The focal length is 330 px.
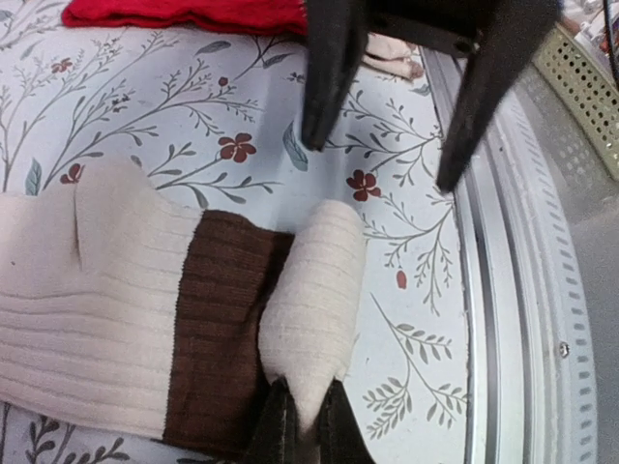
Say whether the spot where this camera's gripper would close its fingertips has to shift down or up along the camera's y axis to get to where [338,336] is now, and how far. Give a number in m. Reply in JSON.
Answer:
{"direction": "up", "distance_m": 0.020}

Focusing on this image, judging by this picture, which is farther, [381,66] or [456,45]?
[381,66]

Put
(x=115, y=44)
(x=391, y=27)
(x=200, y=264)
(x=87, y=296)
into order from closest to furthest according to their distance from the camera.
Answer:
(x=87, y=296) → (x=200, y=264) → (x=391, y=27) → (x=115, y=44)

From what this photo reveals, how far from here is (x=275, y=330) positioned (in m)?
0.09

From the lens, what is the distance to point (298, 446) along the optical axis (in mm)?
74

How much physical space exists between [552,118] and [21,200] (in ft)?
1.58

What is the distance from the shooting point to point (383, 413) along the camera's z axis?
0.360 ft

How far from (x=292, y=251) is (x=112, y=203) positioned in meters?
0.06

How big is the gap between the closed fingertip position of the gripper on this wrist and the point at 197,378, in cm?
3.4

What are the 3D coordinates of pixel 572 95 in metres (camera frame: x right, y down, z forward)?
(0.405, -0.201, 0.362)

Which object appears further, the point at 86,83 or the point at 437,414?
the point at 86,83

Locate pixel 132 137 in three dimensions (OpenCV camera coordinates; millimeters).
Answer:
(-79, -41, 131)

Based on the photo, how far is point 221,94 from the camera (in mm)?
159

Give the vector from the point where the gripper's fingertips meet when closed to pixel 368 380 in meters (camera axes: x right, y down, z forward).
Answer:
(0.023, 0.006, 0.021)

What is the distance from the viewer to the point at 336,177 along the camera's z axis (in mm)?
155

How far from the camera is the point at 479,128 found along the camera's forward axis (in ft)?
0.30

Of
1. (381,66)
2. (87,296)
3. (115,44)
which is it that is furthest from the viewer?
(381,66)

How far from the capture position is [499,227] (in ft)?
0.58

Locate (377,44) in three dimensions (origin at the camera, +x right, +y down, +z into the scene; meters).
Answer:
(0.053, -0.135, 0.215)

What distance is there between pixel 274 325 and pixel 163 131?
0.334ft

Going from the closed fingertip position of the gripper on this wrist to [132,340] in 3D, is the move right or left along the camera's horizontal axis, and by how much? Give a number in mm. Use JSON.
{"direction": "left", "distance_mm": 52}

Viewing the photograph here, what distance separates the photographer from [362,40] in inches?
4.92

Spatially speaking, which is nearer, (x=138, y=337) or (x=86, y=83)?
(x=138, y=337)

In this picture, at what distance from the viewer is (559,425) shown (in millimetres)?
125

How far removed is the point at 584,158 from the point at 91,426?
1.605 ft

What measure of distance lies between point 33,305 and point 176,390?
5.4 cm
